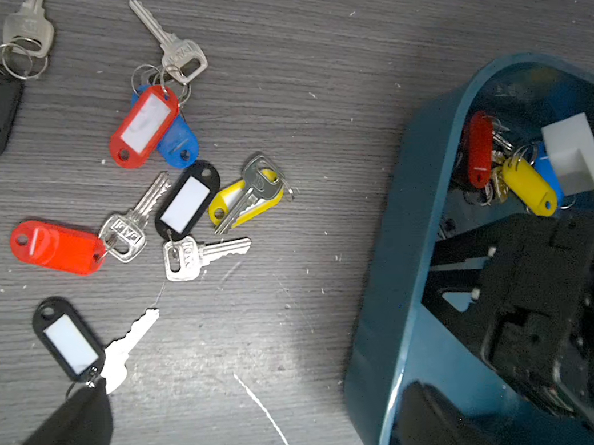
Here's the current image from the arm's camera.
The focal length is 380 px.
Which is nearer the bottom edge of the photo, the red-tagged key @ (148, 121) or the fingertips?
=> The fingertips are closer to the bottom edge than the red-tagged key @ (148, 121).
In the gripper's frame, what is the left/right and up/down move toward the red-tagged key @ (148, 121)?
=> You'd move 5.3 centimeters to the left and 2.6 centimeters up.
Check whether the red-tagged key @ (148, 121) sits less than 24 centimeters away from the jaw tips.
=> Yes.
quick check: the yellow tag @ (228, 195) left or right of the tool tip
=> Looks like left.
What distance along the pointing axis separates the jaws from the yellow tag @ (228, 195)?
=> 14.3 centimeters or so.
